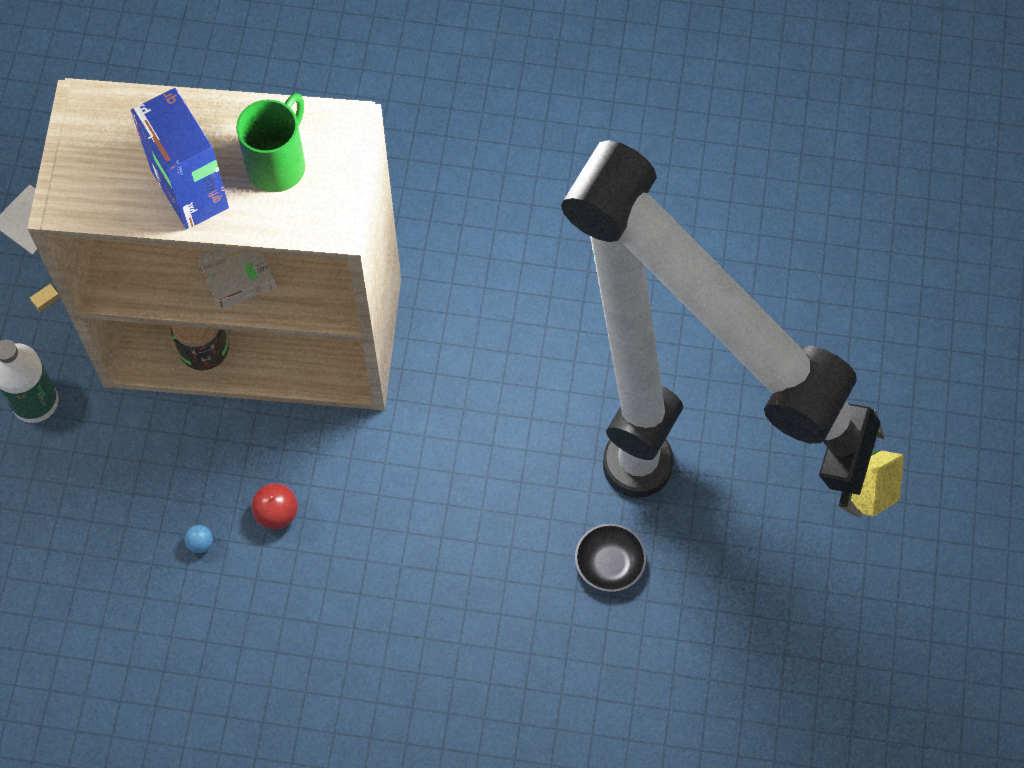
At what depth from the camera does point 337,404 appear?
2.932 meters

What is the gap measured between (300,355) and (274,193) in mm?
489

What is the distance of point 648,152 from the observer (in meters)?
3.107

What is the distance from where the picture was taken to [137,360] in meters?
2.950

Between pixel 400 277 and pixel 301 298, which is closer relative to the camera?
pixel 301 298

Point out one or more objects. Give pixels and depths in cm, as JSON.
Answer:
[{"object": "sponge", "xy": [880, 483], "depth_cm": 248.5}, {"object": "ball", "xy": [198, 539], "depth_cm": 281.8}]

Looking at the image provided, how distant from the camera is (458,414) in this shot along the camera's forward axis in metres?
2.934

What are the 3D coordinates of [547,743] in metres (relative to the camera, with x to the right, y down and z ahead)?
(0.049, 0.494, 2.741)

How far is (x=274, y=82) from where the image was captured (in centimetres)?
315.8

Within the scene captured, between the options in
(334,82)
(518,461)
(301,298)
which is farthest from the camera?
(334,82)

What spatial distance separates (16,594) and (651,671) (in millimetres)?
904

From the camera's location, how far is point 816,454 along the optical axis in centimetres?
290.8

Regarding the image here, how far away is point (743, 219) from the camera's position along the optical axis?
3.061m

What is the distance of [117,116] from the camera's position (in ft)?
8.366

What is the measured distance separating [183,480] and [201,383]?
0.487ft

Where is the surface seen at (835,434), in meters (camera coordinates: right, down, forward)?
(0.375, 0.059, 2.312)

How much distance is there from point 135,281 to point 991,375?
1.255 m
